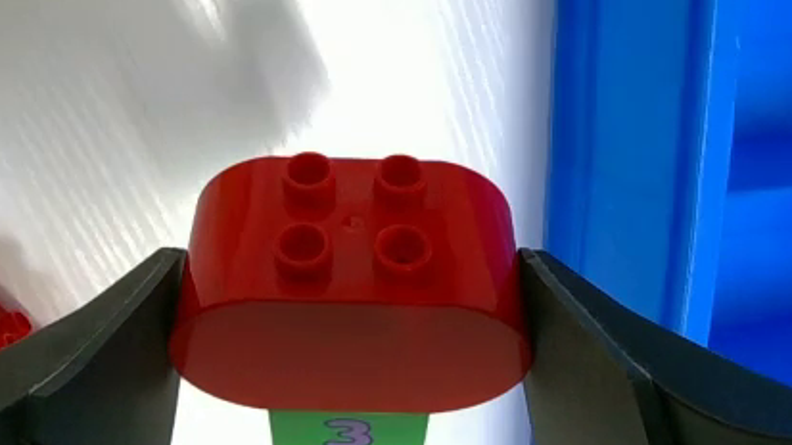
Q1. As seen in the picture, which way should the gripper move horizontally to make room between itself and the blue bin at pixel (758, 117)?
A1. left

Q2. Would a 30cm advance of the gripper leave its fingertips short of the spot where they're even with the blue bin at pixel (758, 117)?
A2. No.

